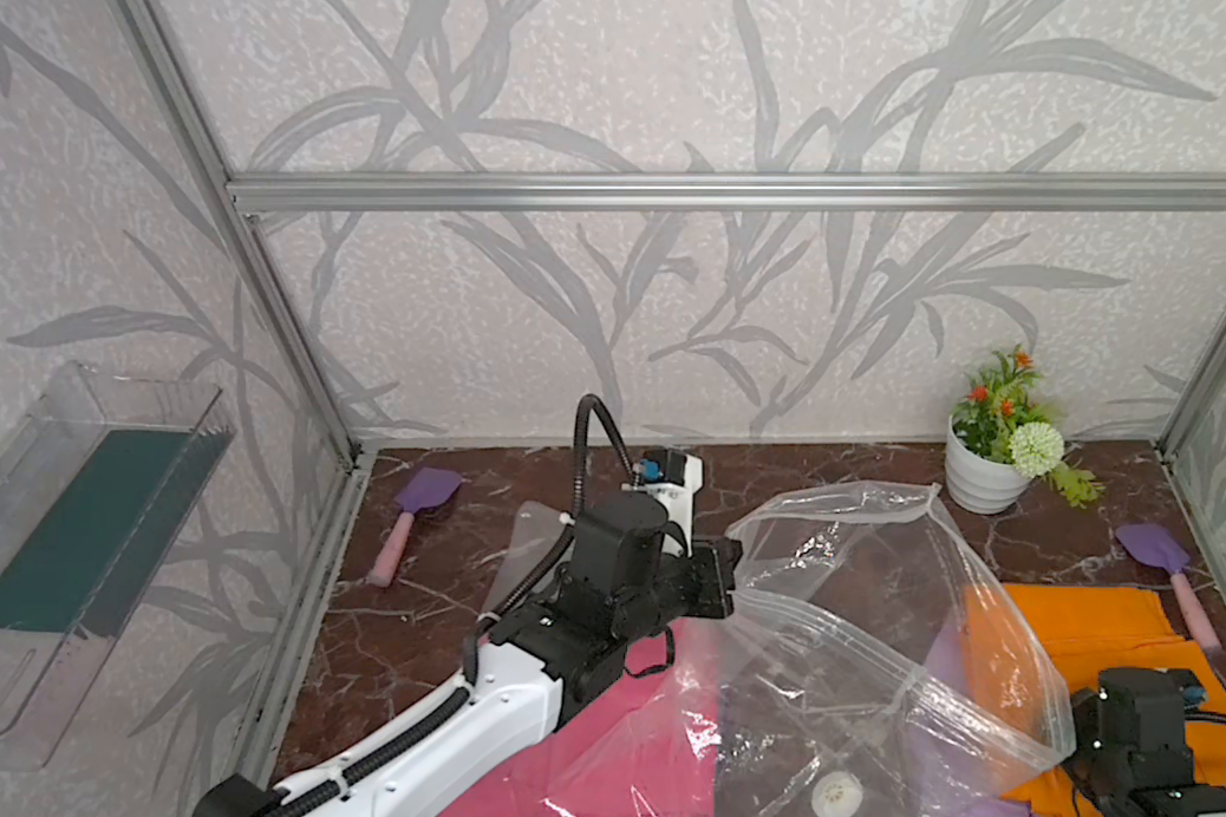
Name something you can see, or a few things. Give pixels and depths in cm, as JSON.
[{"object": "white pot artificial plant", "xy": [1000, 438], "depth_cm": 103.9}]
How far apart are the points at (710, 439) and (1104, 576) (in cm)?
55.8
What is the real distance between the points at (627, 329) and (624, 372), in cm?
7.2
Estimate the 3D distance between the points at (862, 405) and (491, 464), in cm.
52.8
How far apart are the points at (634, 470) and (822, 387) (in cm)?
55.3
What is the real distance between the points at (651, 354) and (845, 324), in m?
0.26
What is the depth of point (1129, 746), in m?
0.69
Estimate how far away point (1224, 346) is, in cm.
111.4
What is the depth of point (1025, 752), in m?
0.74
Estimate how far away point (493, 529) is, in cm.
114.0
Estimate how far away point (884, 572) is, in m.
1.09
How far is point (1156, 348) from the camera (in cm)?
115.8
